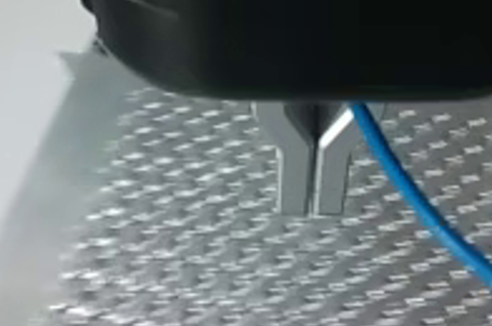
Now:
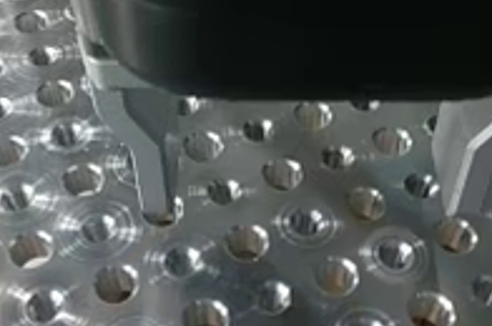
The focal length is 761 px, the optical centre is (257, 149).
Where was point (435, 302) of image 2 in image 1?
out of view
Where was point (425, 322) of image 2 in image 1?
out of view
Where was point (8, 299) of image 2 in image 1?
out of view
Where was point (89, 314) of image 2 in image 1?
out of view
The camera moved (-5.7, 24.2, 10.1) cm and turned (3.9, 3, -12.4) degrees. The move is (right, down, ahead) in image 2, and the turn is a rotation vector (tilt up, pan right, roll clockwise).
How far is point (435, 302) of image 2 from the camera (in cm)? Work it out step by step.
Match in image 1: out of view, so can't triangulate
Depth ≈ 15.6 cm
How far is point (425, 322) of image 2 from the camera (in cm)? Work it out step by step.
Match in image 1: out of view, so can't triangulate
Depth ≈ 15.7 cm
